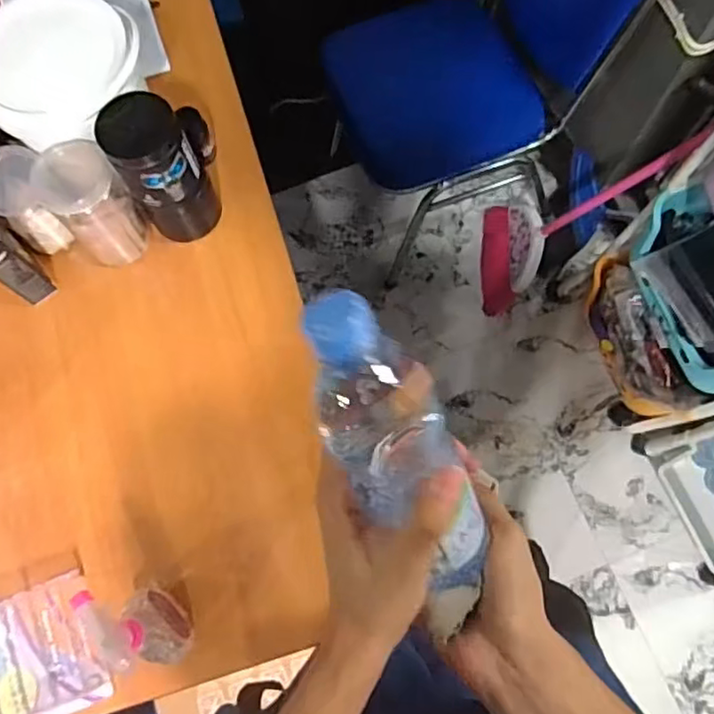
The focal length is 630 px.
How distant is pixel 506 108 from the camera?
4.673 ft

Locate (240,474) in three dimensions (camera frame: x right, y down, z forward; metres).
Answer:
(-0.153, 0.154, 0.828)

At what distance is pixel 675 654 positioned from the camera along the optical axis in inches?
60.05

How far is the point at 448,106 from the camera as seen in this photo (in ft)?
4.651

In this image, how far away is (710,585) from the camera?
61.33 inches

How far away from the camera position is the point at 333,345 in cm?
29.2

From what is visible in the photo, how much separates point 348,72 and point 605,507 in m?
1.214

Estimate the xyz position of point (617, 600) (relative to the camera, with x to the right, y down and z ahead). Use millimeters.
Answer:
(640, 598, 1553)

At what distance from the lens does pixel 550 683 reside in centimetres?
36.8

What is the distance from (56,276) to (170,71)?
15.09 inches

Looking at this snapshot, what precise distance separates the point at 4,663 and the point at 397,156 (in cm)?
116.1

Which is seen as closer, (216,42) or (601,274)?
(216,42)

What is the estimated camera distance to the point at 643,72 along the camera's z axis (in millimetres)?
1527

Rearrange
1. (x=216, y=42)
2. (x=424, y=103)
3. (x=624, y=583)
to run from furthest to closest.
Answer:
(x=624, y=583) → (x=424, y=103) → (x=216, y=42)

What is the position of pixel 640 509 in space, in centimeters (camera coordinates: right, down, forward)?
(72.2, 38.8, 161.0)

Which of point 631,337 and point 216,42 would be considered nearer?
point 216,42

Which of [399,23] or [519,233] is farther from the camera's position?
[519,233]

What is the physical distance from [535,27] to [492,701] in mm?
1566

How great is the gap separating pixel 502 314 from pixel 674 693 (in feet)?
3.322

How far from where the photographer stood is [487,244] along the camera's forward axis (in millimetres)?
1810

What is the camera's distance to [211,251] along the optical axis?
0.921 metres

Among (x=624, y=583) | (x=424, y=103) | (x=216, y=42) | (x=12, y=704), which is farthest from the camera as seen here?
(x=624, y=583)

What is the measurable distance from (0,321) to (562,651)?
83.7 centimetres
